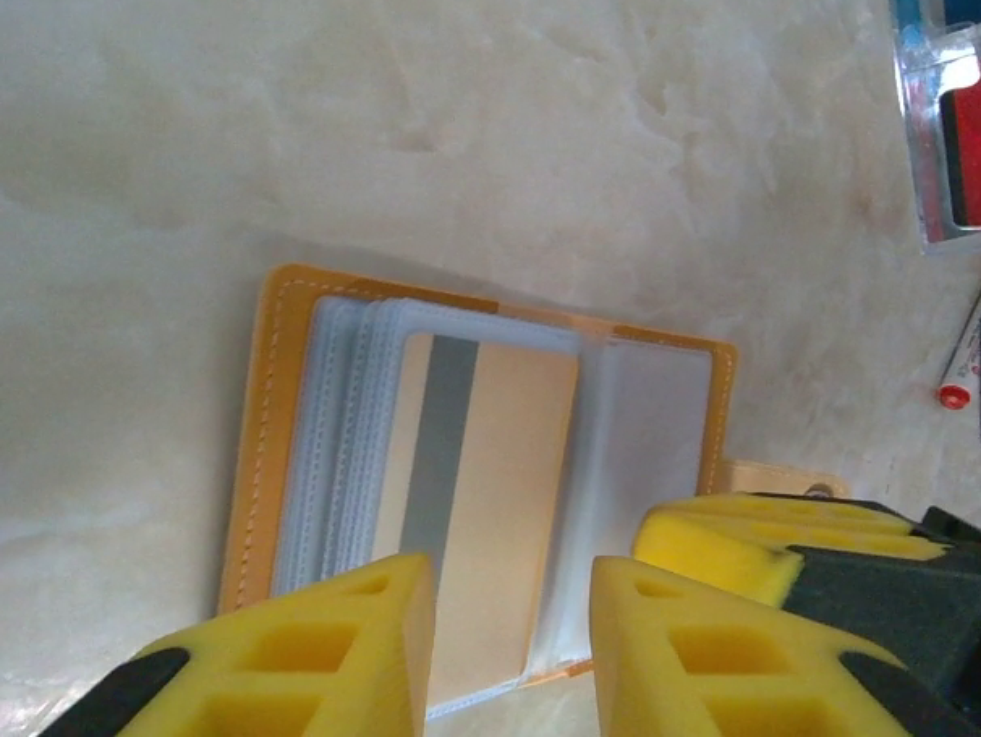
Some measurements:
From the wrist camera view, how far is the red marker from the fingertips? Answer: approx 14.8 in
